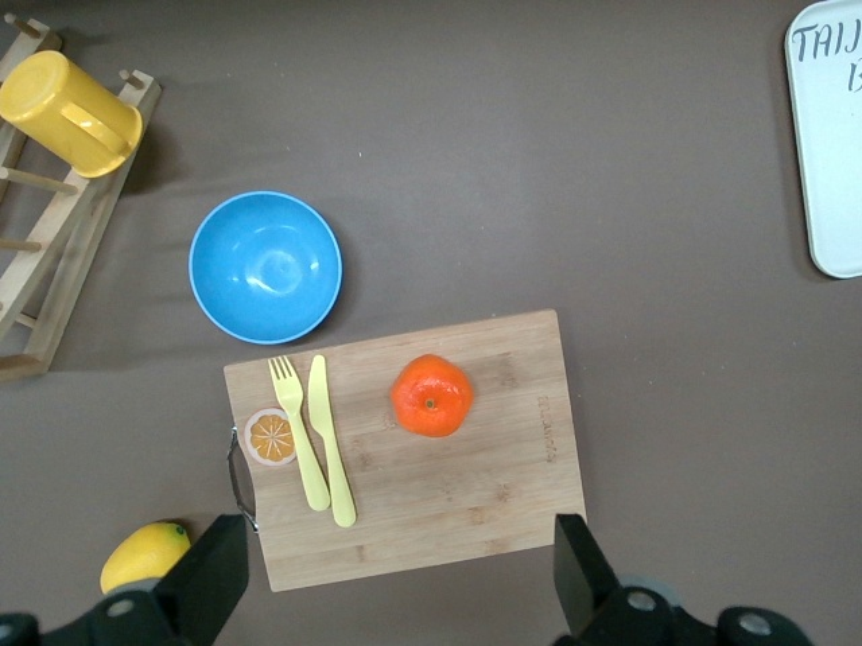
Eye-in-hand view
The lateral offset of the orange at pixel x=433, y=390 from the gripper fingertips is 0.8 cm to the right.
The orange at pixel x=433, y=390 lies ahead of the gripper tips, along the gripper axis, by 28.9 cm.
